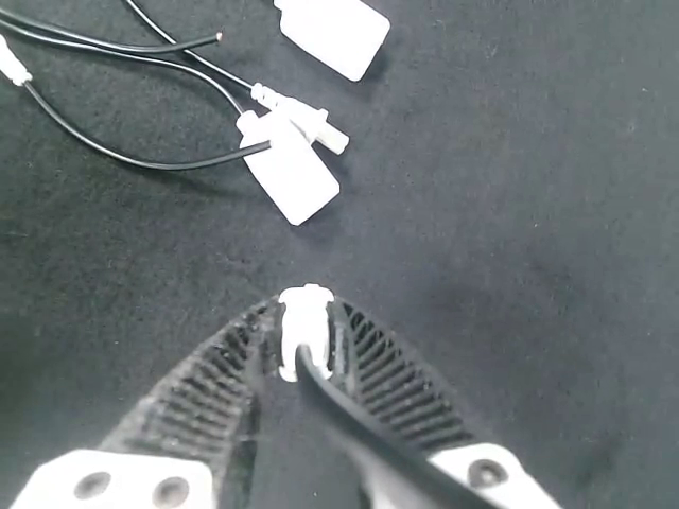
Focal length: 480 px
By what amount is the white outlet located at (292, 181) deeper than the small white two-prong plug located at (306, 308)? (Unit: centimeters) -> approx. 9.9 centimeters
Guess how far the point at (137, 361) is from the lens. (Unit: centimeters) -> approx. 22.6 centimeters
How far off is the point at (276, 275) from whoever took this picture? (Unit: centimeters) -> approx. 24.1 centimeters
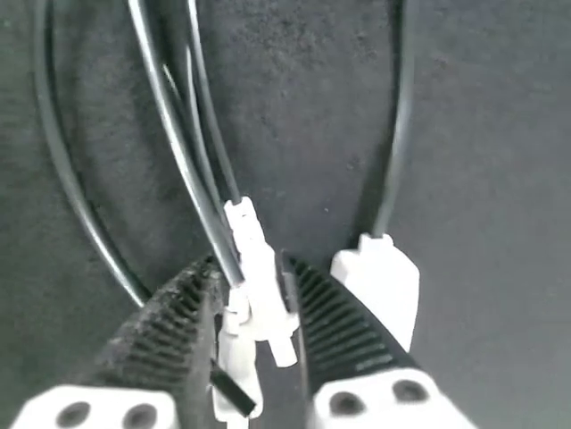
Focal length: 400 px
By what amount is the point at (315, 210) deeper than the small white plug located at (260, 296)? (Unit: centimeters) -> approx. 2.4 centimeters
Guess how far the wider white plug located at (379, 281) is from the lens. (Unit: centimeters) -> approx. 14.2 centimeters
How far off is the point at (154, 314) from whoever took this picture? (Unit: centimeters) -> approx. 10.0 centimeters
